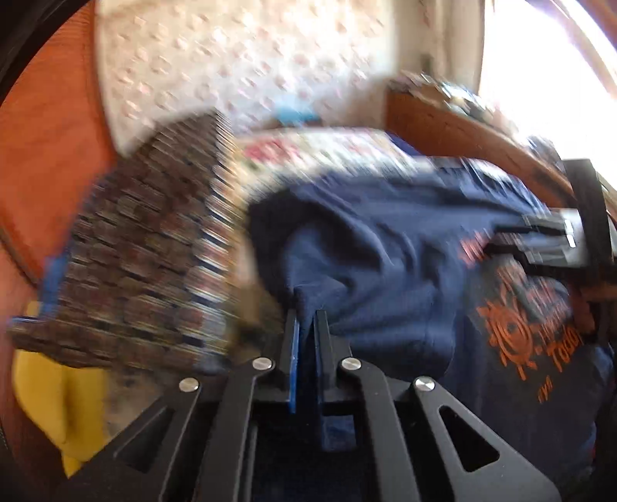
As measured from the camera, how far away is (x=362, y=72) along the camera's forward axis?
153.3cm

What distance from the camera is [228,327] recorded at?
0.117 metres

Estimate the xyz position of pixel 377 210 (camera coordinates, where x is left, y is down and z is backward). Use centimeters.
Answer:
(-6.8, -4.4, -21.9)

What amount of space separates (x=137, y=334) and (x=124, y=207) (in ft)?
0.400

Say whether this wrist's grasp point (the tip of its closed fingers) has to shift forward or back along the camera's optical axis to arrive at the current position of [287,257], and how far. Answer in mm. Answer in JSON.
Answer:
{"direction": "forward", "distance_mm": 25}

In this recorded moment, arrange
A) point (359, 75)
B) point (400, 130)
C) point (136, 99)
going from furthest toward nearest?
point (400, 130)
point (359, 75)
point (136, 99)

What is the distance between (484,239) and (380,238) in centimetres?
13.2

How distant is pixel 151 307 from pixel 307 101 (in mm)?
2040

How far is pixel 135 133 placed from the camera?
4.448 feet

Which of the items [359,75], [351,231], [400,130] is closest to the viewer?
[351,231]

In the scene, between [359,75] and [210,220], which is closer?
[210,220]

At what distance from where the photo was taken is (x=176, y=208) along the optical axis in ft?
0.454

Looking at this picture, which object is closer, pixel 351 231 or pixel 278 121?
pixel 351 231

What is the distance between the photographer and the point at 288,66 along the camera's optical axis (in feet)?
4.663

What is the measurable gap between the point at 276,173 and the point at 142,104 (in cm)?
149.6

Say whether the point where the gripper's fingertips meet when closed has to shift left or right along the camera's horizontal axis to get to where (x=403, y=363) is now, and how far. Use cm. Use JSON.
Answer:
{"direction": "right", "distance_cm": 5.7}

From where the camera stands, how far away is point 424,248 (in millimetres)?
185

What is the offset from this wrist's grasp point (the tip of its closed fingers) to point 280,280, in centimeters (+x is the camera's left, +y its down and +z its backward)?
(1.6, -2.0, -1.7)

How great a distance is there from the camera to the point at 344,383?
0.069 meters

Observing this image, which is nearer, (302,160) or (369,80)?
(302,160)

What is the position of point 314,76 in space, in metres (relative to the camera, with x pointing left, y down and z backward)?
(-0.068, -1.460, -1.520)

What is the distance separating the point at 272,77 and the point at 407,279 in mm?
1947

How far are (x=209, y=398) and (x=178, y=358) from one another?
3.8 cm

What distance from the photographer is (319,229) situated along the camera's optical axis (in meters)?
0.177

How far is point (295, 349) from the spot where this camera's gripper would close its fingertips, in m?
0.045

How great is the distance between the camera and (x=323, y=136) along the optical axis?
116.9cm

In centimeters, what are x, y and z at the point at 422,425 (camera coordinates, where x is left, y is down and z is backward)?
(-3.2, 4.7, -4.8)
